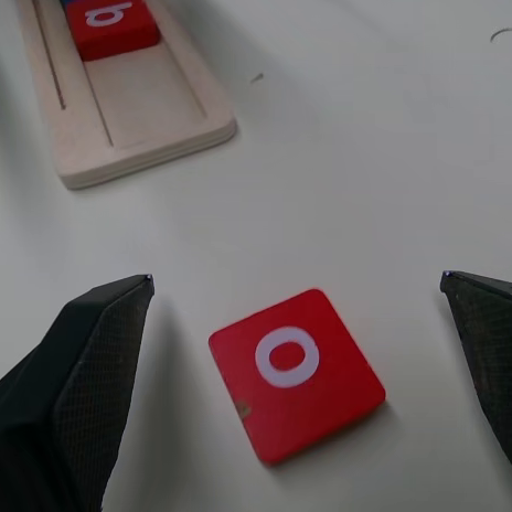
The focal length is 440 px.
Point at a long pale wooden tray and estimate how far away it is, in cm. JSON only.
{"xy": [130, 112], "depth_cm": 15.8}
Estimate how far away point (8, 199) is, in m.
0.142
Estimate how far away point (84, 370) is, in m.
0.064
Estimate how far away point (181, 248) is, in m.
0.132
